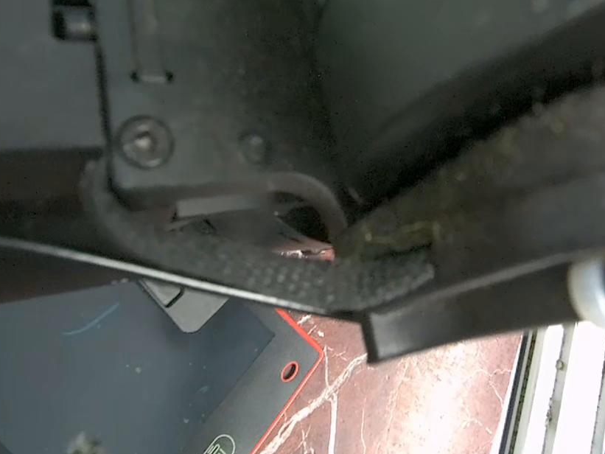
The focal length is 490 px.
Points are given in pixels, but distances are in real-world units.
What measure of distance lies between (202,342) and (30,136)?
229mm

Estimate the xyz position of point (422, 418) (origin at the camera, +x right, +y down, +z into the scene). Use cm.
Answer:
(7.0, 10.1, 28.8)

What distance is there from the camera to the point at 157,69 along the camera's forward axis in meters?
0.074

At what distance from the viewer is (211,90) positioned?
0.076 meters

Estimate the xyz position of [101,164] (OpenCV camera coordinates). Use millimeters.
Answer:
(-27, -8, 71)

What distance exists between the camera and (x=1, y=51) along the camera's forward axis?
6.8 cm

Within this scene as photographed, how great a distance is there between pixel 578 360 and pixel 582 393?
0.018m

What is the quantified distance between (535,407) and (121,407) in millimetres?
232

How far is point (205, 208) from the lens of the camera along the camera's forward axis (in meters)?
0.078

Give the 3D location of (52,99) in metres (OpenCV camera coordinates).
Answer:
(-0.033, -0.016, 0.069)

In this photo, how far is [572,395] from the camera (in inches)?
11.61

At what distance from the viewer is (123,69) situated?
0.073m

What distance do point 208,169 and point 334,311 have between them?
2.7 centimetres

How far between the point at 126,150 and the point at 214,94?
1.5cm

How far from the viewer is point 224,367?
0.283 meters

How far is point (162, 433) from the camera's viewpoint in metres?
0.275

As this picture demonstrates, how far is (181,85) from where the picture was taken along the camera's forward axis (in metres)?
0.075

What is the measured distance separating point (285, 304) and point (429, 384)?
244 millimetres
